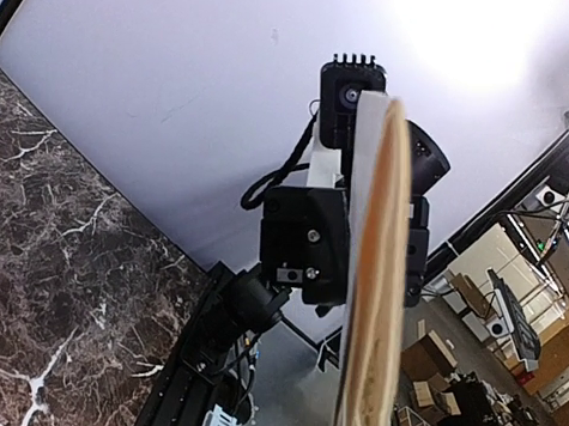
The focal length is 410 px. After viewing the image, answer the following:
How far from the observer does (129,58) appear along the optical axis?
71.1 cm

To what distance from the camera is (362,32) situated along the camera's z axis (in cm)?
66.4

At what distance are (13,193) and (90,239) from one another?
13.5 centimetres

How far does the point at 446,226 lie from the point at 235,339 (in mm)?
448

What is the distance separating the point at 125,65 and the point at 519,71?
74.1 centimetres

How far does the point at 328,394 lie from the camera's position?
749mm

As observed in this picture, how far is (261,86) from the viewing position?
0.708 meters

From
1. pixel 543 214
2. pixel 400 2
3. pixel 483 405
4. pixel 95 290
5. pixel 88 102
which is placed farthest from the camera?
pixel 483 405

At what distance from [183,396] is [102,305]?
159 mm

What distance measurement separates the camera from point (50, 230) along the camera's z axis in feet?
1.663

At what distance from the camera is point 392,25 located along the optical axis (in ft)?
2.147

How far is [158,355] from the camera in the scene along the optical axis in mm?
504

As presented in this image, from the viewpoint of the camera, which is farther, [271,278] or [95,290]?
[95,290]

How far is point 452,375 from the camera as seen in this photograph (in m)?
3.330

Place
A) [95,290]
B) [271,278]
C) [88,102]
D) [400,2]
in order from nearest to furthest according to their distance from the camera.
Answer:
[271,278] → [95,290] → [400,2] → [88,102]

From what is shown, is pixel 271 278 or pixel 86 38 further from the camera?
pixel 86 38

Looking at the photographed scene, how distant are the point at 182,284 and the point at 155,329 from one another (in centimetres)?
13.7

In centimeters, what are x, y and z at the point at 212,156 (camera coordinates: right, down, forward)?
(-13.3, -10.6, 75.4)

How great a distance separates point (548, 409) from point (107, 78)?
602.6cm

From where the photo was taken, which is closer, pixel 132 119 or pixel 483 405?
pixel 132 119

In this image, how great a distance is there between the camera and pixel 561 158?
2.198ft

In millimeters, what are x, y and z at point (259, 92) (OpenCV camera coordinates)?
(-45, -214, 712)

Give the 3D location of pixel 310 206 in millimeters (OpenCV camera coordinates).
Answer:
(14, -4, 226)
